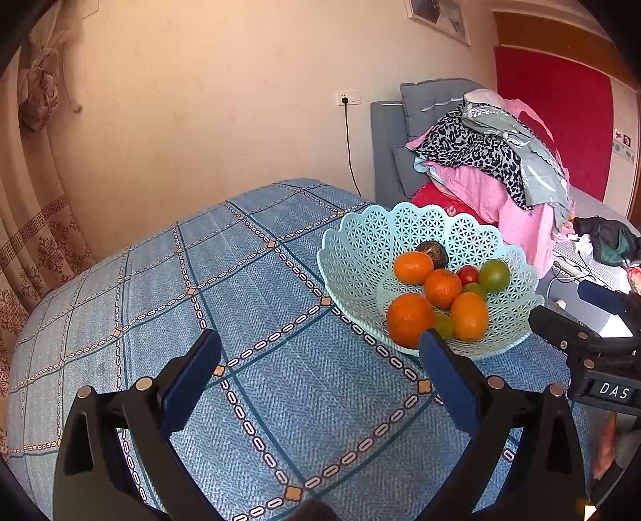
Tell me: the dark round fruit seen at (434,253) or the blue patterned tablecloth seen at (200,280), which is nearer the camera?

dark round fruit

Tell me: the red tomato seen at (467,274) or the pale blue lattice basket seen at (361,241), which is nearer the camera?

red tomato

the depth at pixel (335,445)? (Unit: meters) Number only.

0.145

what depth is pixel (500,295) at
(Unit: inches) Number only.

8.0

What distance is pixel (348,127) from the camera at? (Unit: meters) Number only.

1.313

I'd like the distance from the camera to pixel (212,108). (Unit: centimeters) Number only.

88.8

